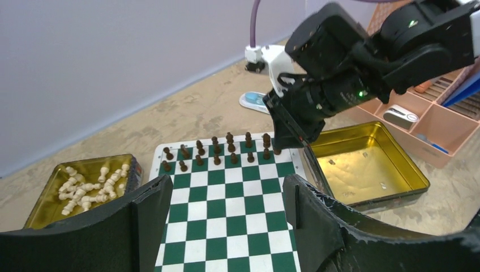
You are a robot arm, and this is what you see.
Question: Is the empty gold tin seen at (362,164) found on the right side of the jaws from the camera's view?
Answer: Yes.

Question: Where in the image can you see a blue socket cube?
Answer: I'd need a view that shows the blue socket cube, and this one doesn't.

